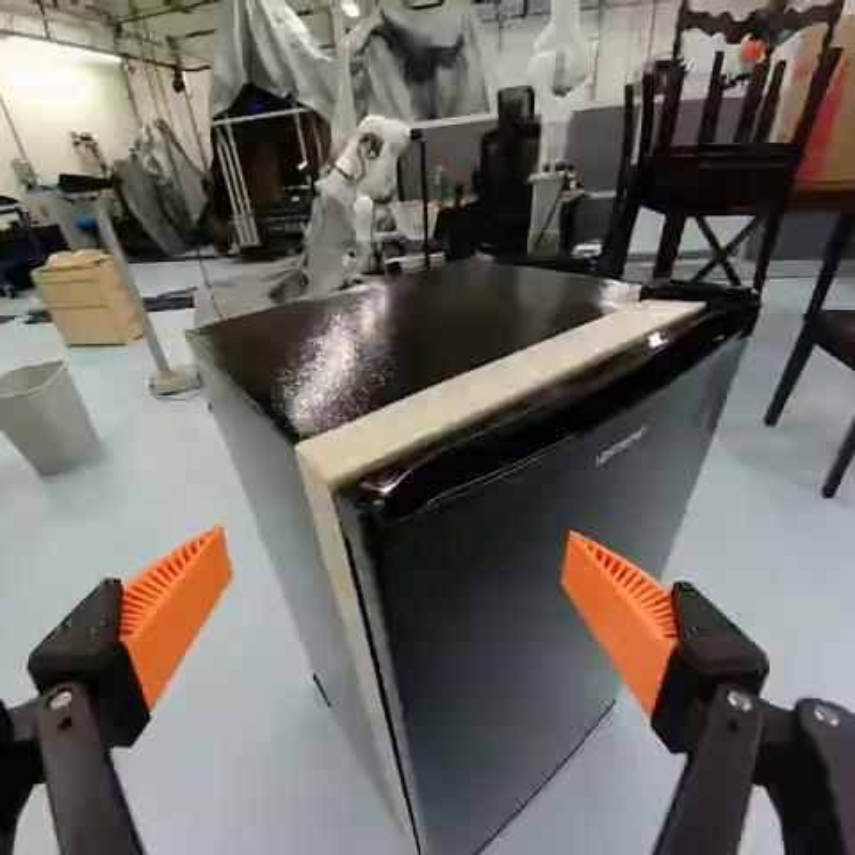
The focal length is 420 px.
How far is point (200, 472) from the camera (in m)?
1.587
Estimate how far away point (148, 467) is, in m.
1.652
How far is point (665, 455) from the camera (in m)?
0.414
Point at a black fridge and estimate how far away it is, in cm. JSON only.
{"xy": [430, 423], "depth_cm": 27.7}
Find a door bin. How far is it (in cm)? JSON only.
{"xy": [34, 405], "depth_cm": 148.4}
